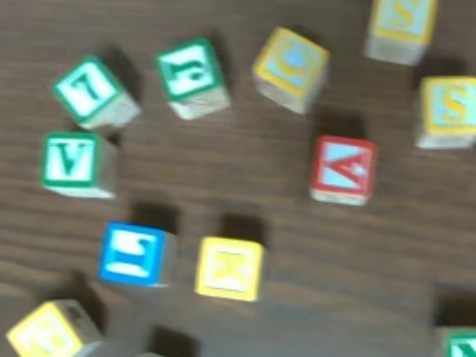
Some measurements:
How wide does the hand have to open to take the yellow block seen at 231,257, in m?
0.031m.

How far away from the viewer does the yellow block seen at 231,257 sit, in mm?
278mm.

